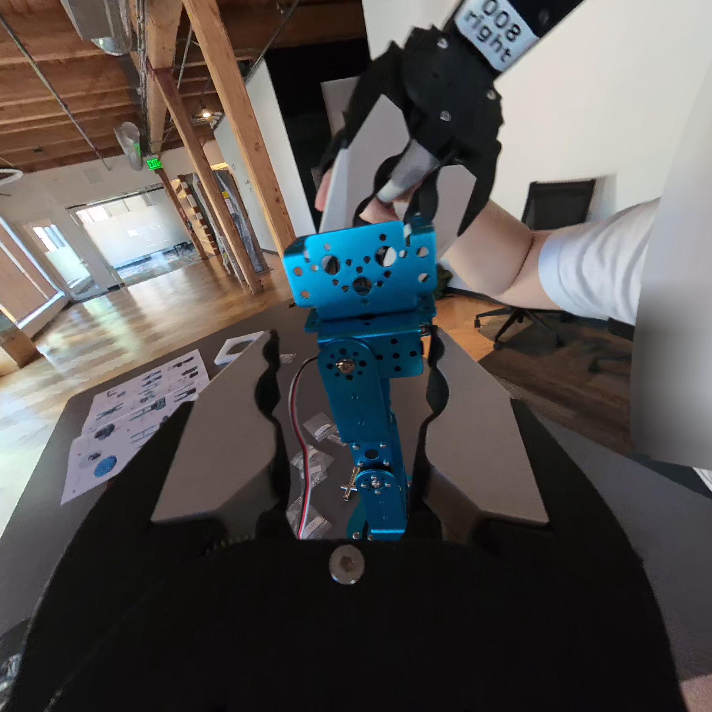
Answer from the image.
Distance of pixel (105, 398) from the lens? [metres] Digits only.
0.80

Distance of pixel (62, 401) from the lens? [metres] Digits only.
3.43

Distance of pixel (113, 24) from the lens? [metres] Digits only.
2.33

